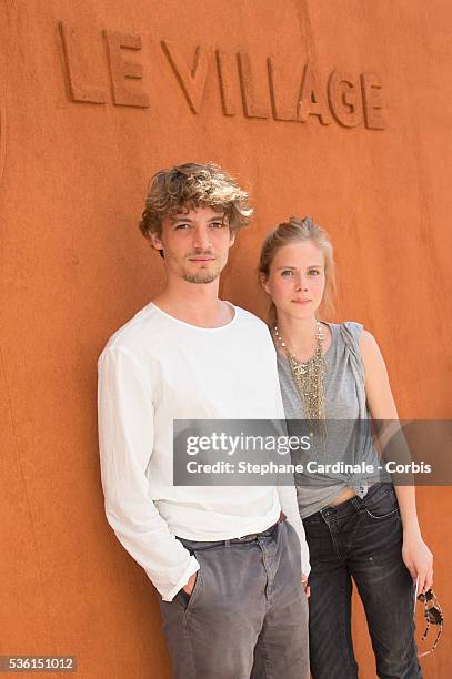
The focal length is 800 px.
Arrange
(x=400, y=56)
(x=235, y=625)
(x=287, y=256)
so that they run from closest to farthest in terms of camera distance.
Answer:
(x=235, y=625) → (x=287, y=256) → (x=400, y=56)

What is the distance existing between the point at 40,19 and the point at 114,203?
575 millimetres

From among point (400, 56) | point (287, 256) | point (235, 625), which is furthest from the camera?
point (400, 56)

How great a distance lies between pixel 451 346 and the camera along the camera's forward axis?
3320 mm

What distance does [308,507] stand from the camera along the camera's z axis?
97.1 inches

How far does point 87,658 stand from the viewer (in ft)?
7.70

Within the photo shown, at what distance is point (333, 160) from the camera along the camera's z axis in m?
3.03

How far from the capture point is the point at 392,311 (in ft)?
10.4

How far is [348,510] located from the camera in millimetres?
2453

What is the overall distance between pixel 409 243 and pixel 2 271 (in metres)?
1.68

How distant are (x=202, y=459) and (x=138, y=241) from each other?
745mm

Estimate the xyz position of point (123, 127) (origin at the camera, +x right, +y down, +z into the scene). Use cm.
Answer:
(-32, -67, 251)

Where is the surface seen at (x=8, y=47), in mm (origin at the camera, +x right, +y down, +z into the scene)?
(-628, -844, 2303)

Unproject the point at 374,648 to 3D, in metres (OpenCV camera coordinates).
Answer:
(0.48, 1.01, 2.60)

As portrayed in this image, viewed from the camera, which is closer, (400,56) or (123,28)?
(123,28)

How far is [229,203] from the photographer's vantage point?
2.30 meters

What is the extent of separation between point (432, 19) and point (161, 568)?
8.36 ft

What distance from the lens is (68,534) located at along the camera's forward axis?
7.61ft

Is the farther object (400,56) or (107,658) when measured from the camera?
(400,56)

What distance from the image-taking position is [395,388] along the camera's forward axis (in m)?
3.17

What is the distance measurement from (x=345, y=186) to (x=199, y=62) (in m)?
0.75

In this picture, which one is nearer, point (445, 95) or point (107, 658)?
point (107, 658)

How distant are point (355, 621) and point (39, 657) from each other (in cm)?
128
